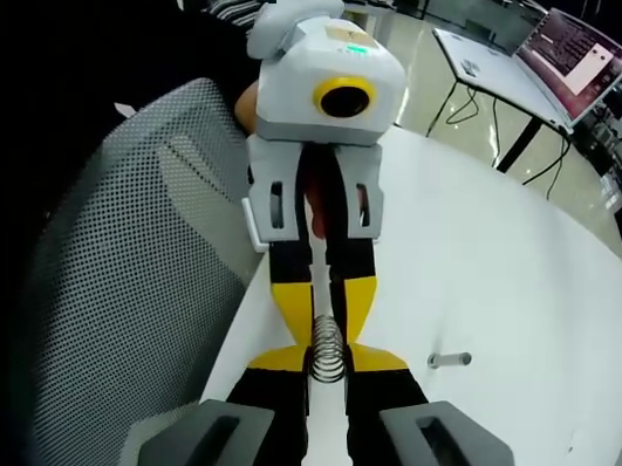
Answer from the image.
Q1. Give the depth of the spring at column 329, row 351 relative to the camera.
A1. Approx. 108 millimetres

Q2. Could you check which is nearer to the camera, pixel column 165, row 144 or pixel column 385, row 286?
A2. Pixel column 165, row 144

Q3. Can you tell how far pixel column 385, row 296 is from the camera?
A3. Approx. 242 millimetres

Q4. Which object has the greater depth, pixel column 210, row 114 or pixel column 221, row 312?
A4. Pixel column 221, row 312

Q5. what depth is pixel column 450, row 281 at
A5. Approx. 252 millimetres

